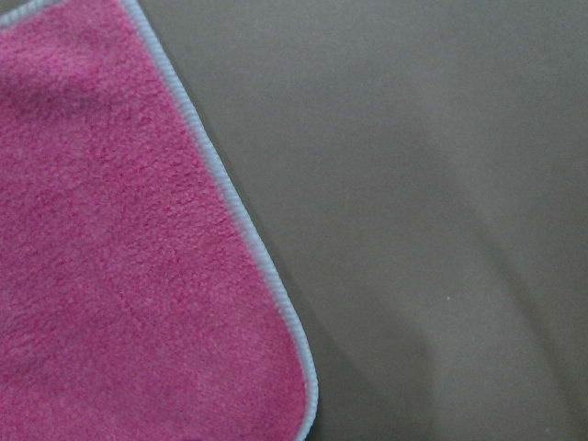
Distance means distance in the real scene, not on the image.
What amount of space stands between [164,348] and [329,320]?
7.0 centimetres

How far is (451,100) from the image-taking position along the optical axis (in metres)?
0.17

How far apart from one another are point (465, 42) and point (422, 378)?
0.450 ft

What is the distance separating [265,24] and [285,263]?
9.9 cm

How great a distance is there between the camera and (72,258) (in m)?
0.18

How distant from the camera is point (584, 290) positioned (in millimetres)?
169

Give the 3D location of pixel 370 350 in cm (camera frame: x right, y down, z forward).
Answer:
(3.1, 5.4, 17.4)

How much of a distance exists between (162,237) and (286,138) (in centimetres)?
6.6

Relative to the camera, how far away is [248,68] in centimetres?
17.5

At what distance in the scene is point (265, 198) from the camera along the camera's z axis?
0.17 m

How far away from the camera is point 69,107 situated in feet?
0.58

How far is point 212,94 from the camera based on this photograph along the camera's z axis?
0.576 ft

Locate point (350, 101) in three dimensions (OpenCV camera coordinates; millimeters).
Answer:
(23, -48, 173)

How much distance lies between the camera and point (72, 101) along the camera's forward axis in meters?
0.18

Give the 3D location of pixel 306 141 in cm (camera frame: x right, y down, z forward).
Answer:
(0.5, -3.2, 17.4)

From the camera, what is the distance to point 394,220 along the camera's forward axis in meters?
0.17

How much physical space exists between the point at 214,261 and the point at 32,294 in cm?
8.0

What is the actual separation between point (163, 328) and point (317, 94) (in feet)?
0.38
